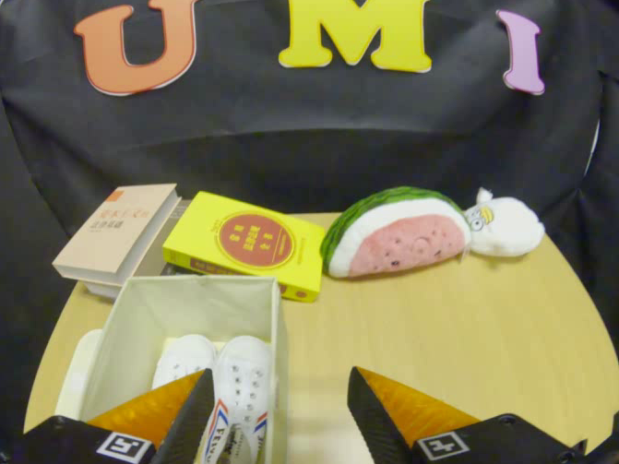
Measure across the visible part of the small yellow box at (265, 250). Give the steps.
Physical size: about 26.7 cm
Endpoints: (177, 224), (322, 267)
Apparent size = sqrt((322 - 177)^2 + (267 - 224)^2) = 151 px
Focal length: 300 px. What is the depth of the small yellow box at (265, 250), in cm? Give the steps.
Depth = focal length * physical size / apparent size = 300 * 26.7 / 151 = 53.0 cm
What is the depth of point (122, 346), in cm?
29.0
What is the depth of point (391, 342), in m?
0.420
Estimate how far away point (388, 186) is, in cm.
70.5
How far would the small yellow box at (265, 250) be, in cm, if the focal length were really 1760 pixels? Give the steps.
Depth = focal length * physical size / apparent size = 1760 * 26.7 / 151 = 311.2 cm
